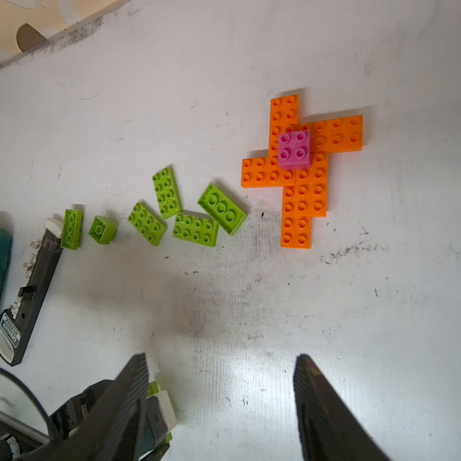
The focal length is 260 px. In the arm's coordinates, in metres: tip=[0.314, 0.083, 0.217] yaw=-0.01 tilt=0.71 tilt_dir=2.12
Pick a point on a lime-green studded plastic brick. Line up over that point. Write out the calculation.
Lime-green studded plastic brick: at (152, 228)
Going straight down, the gripper lands at: (301, 299)
Error right in the picture ≈ -0.202 m
Error up in the picture ≈ 0.081 m
Picture right, in the arm's axes = (cos(yaw), sin(yaw)) = (cos(-0.01), sin(-0.01)) = (1.000, -0.010)
Picture up, in the arm's axes = (-sin(yaw), cos(yaw)) = (0.010, 1.000)
Move = error right × picture right + error up × picture up = -0.202 × (1.000, -0.010) + 0.081 × (0.010, 1.000) = (-0.201, 0.083) m
Target = tip + move = (0.314, 0.083) + (-0.201, 0.083) = (0.113, 0.166) m
Length of the move = √((-0.201)² + 0.083²) = 0.217 m
Lined up already (within 0.02 m)? 0.217 ≥ 0.02, so no
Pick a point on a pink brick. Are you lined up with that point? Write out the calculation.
Pink brick: at (293, 157)
Going straight down, the gripper lands at: (301, 299)
Error right in the picture ≈ 0.001 m
Error up in the picture ≈ 0.136 m
Picture right, in the arm's axes = (cos(yaw), sin(yaw)) = (cos(-0.01), sin(-0.01)) = (1.000, -0.010)
Picture up, in the arm's axes = (-sin(yaw), cos(yaw)) = (0.010, 1.000)
Move = error right × picture right + error up × picture up = 0.001 × (1.000, -0.010) + 0.136 × (0.010, 1.000) = (0.002, 0.136) m
Target = tip + move = (0.314, 0.083) + (0.002, 0.136) = (0.316, 0.219) m
Length of the move = √(0.002² + 0.136²) = 0.136 m
Lined up (within 0.02 m)? 0.136 ≥ 0.02, so no
